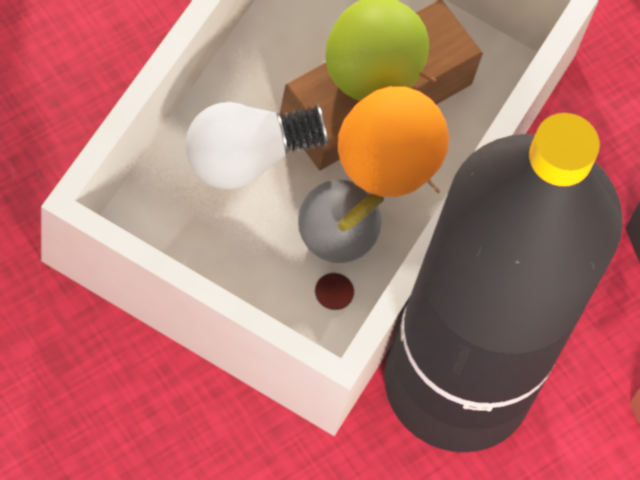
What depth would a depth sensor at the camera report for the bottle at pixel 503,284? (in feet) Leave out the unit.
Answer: 4
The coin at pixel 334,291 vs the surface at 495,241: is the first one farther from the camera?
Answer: Yes
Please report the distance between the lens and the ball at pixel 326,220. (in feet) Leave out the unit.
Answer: 4
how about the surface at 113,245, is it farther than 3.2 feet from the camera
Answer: Yes
